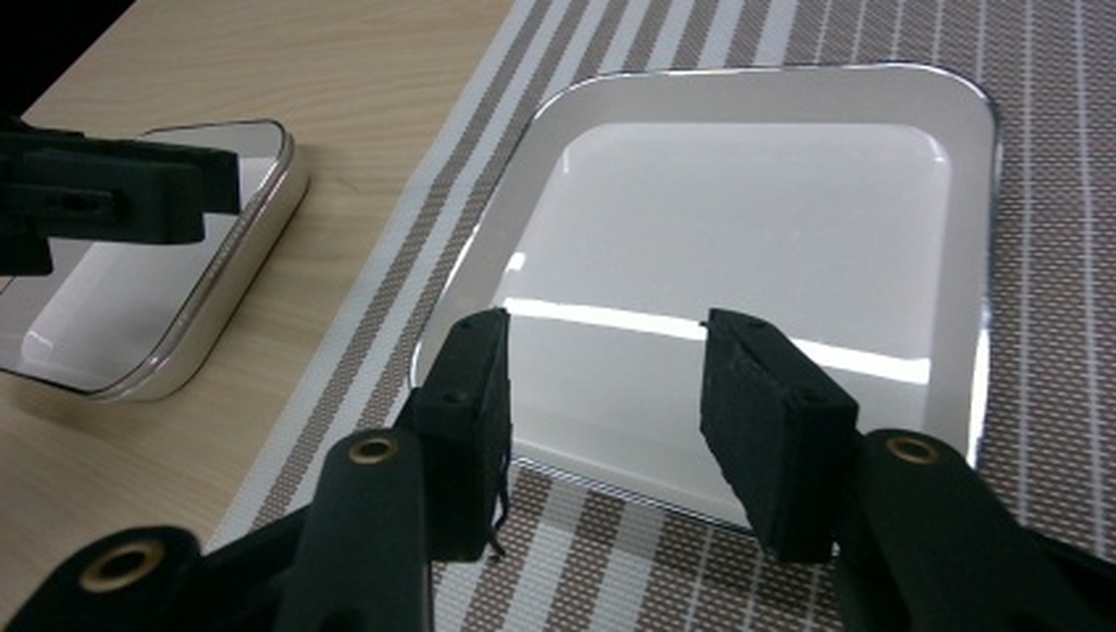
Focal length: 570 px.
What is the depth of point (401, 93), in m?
0.307
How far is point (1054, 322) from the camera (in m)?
0.143
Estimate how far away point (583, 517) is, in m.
0.159
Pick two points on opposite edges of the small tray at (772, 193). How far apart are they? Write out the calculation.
Real size ≈ 15.5 cm
Edges: (453, 275), (986, 303)
Apparent size = sqrt((986 - 453)^2 + (303 - 275)^2) = 534 px
